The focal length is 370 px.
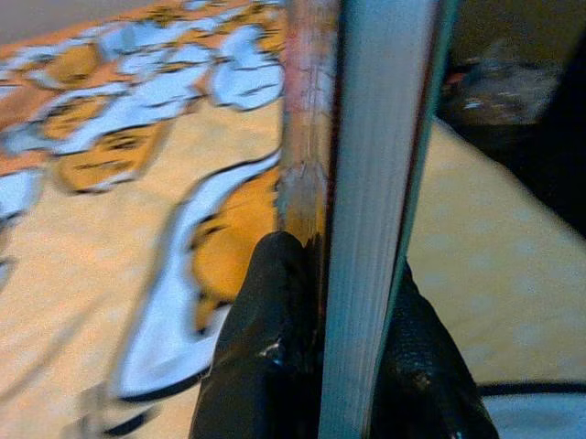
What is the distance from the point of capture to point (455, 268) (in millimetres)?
227

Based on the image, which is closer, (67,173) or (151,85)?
(67,173)

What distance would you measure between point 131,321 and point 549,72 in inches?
40.79

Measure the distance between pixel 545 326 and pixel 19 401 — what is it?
0.31 metres

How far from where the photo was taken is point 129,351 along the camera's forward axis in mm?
224

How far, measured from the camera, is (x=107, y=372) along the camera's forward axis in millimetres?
218

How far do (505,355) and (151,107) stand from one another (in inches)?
17.97

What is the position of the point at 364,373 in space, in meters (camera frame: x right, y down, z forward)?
(0.012, 0.026, 0.061)

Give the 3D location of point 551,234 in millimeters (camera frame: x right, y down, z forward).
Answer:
(175, 15, 248)

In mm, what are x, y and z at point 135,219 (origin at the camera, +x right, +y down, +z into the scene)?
(-130, 6, 309)

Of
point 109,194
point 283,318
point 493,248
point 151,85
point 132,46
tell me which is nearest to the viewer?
point 283,318

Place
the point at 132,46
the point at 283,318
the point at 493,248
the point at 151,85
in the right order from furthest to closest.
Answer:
the point at 132,46 > the point at 151,85 > the point at 493,248 > the point at 283,318

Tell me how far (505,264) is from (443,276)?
42 millimetres

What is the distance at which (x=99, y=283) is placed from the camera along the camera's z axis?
0.27 meters

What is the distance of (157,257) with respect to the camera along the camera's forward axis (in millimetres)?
270

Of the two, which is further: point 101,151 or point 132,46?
point 132,46

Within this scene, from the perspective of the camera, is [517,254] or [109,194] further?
[109,194]

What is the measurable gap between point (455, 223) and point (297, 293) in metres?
0.22

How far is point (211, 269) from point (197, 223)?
0.05 m

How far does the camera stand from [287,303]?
64 mm

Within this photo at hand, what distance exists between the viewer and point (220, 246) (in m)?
0.27

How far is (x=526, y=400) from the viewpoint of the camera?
183 mm

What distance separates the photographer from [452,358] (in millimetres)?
61
